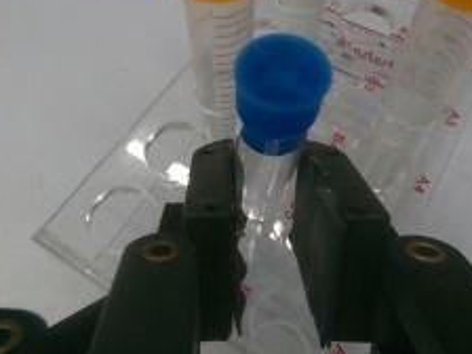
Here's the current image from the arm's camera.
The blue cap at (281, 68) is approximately 1.4 centimetres in width.
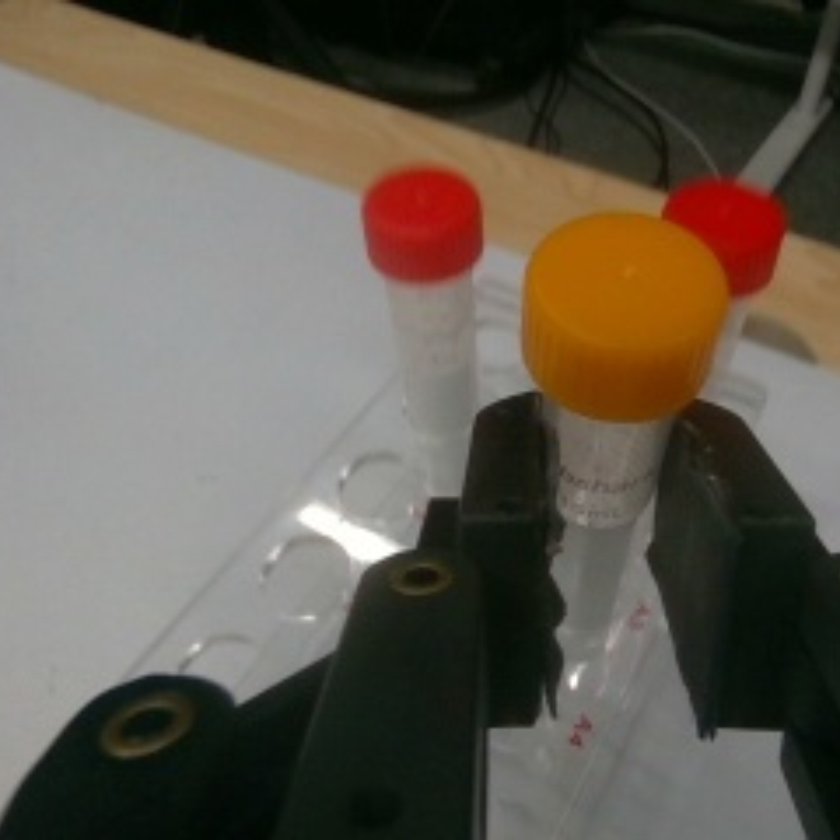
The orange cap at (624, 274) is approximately 1.6 centimetres in width.
